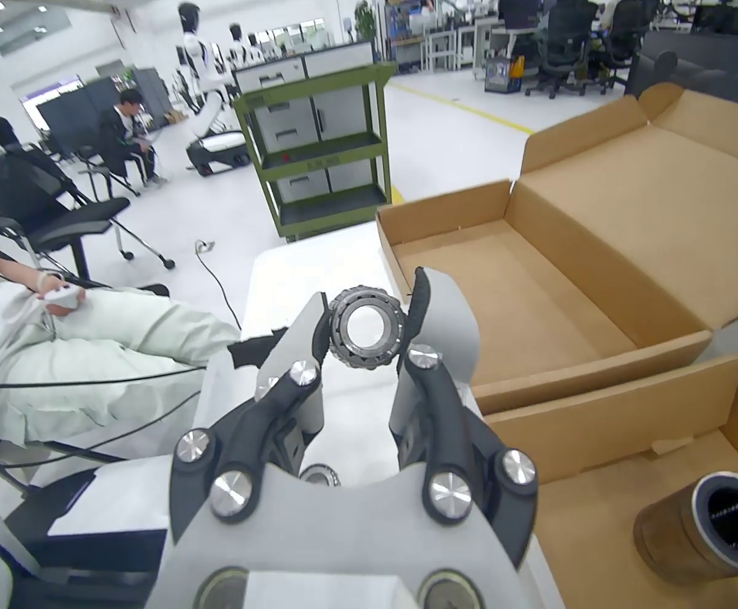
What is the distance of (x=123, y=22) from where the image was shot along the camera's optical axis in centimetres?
402.5

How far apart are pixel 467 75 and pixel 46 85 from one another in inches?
284.84

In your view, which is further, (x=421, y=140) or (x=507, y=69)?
(x=507, y=69)

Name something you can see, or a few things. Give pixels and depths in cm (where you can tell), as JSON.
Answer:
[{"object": "sleeve", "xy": [701, 526]}, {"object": "green cart", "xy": [319, 148], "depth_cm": 145.9}, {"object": "metal roller bearing", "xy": [368, 336]}]

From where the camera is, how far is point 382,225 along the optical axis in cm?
44.5

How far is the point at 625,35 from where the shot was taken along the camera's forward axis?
2.45 meters

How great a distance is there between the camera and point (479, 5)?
13.125ft

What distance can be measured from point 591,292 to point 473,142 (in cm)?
252.2

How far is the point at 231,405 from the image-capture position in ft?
0.81

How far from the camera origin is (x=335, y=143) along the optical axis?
4.861ft

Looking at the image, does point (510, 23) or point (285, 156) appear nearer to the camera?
point (285, 156)

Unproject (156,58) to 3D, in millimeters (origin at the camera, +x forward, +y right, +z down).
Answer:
(4420, -3696, -4286)

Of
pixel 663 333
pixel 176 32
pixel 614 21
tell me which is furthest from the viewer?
pixel 176 32

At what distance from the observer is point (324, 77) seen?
1135mm

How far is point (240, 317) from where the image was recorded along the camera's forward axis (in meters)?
1.31

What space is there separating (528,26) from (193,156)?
151.97 inches

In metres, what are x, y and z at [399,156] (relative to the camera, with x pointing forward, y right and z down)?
(2.439, 0.244, -1.268)

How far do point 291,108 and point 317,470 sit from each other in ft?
5.66
